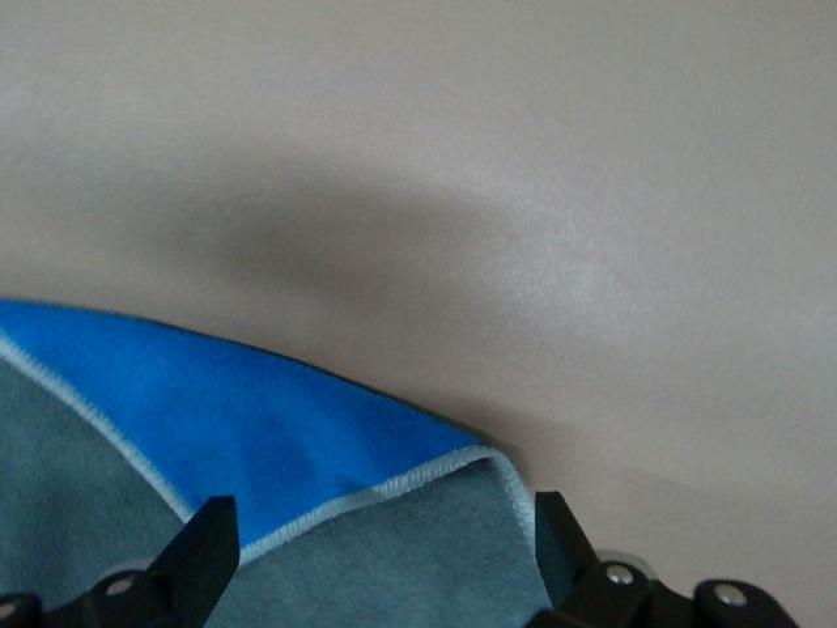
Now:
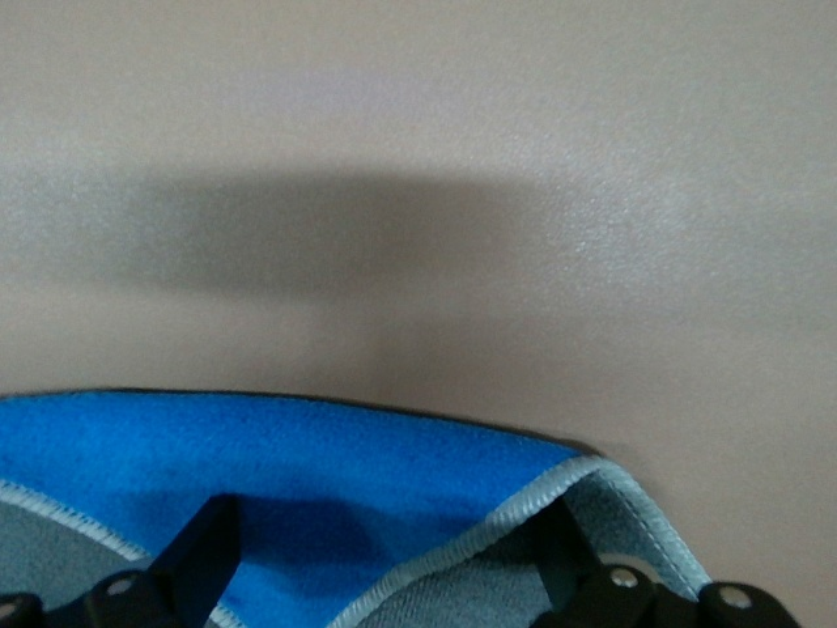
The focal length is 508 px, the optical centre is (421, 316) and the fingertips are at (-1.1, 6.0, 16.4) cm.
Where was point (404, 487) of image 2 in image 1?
[353, 439]
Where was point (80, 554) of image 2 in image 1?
[83, 442]
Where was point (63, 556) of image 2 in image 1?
[68, 441]
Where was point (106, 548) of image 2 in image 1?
[106, 441]
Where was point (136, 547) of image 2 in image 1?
[132, 445]
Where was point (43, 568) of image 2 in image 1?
[49, 447]
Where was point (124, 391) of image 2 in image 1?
[158, 323]
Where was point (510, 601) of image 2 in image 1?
[407, 545]
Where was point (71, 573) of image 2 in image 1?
[71, 456]
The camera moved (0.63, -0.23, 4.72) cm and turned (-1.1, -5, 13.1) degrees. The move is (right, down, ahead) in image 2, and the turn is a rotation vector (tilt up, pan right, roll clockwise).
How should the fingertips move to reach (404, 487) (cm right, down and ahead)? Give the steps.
In image 1: (353, 439)
Lens distortion: small
Without the rotation = (353, 439) rotated by (1.1, 5, -13.1) degrees = (426, 435)
Disparity in y = 435 - 487 = -52 px
Pixels from centre = 435 - 316 = 119 px
Depth = (focal length * move down - pixels from centre * move ahead) / disparity = (508 * (-0.23) - 119 * 4.72) / (-52) = (-116.84 - 561.68) / (-52) = -678.52 / (-52) = 13.0 cm
Right of the camera = (x - centre x) * depth / focal length = (404 - 421) * 13.0 / 508 = -0.4 cm
Down from the camera = (y - centre y) * depth / focal length = (487 - 316) * 13.0 / 508 = 4.4 cm
From the fingertips = (right, down, depth) - fingertips = (-0.4, 4.4, 13.0) - (-1.1, 6.0, 16.4) = (0.7, -1.6, -3.4) cm
Between the fingers? no
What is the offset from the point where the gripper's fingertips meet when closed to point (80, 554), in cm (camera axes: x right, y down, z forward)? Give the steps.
In image 1: (83, 442)
Lens distortion: small
Without the rotation = (83, 442) rotated by (1.1, 5, -13.1) degrees = (178, 490)
Disparity in x = 178 - 80 = 98 px
Pixels from centre = 178 - 421 = -243 px
Depth = (focal length * move right - pixels from centre * move ahead) / disparity = (508 * 0.63 - (-243) * 4.72) / 98 = (320.04 - (-1146.96)) / 98 = 1467 / 98 = 15.0 cm
Right of the camera = (x - centre x) * depth / focal length = (80 - 421) * 15.0 / 508 = -10.1 cm
Down from the camera = (y - centre y) * depth / focal length = (554 - 316) * 15.0 / 508 = 7.0 cm
From the fingertips = (right, down, depth) - fingertips = (-10.1, 7.0, 15.0) - (-1.1, 6.0, 16.4) = (-9.0, 1.0, -1.4) cm
Between the fingers? no
